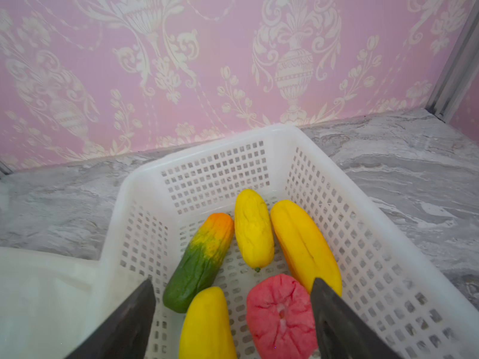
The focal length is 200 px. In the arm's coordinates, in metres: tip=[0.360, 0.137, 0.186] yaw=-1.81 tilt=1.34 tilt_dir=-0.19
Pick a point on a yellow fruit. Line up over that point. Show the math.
Yellow fruit: pixel (252, 222)
Going straight down, the gripper lands at: (254, 348)
Gap right in the image ≈ 0.008 m
Gap up in the image ≈ 0.120 m
Image right, in the arm's axes = (cos(yaw), sin(yaw)) = (cos(-1.81), sin(-1.81)) = (-0.237, -0.972)
Image up, in the arm's axes = (-sin(yaw), cos(yaw)) = (0.972, -0.237)
Move = gap right × image right + gap up × image up = 0.008 × (-0.237, -0.972) + 0.120 × (0.972, -0.237) = (0.115, -0.036) m
Goal = tip + move = (0.360, 0.137) + (0.115, -0.036) = (0.475, 0.101) m
Length of the move = √(0.115² + (-0.036)²) = 0.121 m
Lined up before moving (within 0.02 m)? 0.121 ≥ 0.02, so no
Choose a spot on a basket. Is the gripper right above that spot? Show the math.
Basket: pixel (398, 292)
Going straight down, the gripper lands at: (254, 348)
Gap right in the image ≈ 0.121 m
Gap up in the image ≈ 0.026 m
Image right, in the arm's axes = (cos(yaw), sin(yaw)) = (cos(-1.81), sin(-1.81)) = (-0.237, -0.972)
Image up, in the arm's axes = (-sin(yaw), cos(yaw)) = (0.972, -0.237)
Move = gap right × image right + gap up × image up = 0.121 × (-0.237, -0.972) + 0.026 × (0.972, -0.237) = (-0.003, -0.124) m
Goal = tip + move = (0.360, 0.137) + (-0.003, -0.124) = (0.357, 0.013) m
Length of the move = √((-0.003)² + (-0.124)²) = 0.124 m
Lined up (within 0.02 m)? 0.124 ≥ 0.02, so no
